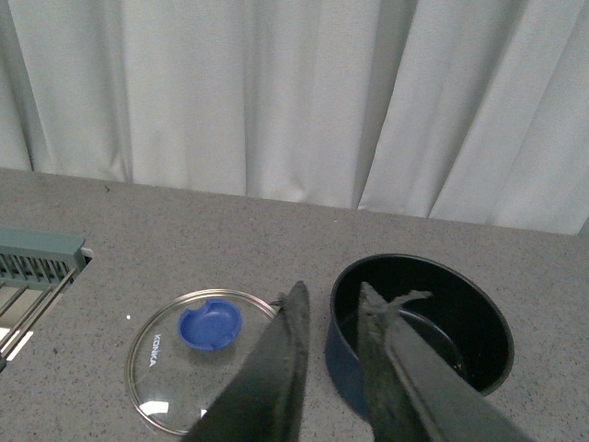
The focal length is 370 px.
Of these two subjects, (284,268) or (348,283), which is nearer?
(348,283)

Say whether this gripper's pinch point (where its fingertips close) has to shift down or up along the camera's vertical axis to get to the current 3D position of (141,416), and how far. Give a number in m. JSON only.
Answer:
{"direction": "down", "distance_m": 0.156}

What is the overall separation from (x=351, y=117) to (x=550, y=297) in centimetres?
38.1

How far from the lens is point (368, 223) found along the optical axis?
2.024 ft

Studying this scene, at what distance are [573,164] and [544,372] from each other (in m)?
0.338

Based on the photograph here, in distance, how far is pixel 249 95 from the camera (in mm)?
557

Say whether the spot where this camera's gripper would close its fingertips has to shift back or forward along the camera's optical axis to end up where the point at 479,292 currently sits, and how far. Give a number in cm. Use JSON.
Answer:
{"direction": "forward", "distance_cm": 27.9}

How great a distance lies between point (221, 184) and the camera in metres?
0.640

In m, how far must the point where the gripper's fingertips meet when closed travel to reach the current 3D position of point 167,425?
0.304

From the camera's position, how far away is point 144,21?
0.497 m

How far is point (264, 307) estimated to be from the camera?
0.442m

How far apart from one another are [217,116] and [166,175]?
0.499 ft

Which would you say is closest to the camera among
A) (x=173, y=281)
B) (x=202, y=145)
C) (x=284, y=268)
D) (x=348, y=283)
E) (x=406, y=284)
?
(x=348, y=283)

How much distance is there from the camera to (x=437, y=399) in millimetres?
63

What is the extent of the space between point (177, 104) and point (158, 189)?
161 mm

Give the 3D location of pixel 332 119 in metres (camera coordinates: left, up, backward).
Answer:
(-0.057, 0.159, -0.545)

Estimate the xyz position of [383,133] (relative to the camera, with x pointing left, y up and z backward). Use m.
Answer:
(-0.131, 0.137, -0.539)

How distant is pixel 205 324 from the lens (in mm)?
365

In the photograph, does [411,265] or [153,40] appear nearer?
[411,265]

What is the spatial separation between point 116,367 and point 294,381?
37.3 cm

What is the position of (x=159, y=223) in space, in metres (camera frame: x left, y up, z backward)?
(0.210, 0.005, -0.571)

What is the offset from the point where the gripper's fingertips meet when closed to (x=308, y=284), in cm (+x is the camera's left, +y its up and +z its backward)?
(-0.9, -5.8, -38.8)

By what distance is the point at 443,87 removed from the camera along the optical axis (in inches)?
20.42

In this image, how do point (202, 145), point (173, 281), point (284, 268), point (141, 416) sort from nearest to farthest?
1. point (141, 416)
2. point (173, 281)
3. point (284, 268)
4. point (202, 145)

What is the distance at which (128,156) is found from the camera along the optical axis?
2.077 ft

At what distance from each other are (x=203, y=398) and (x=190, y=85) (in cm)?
42.3
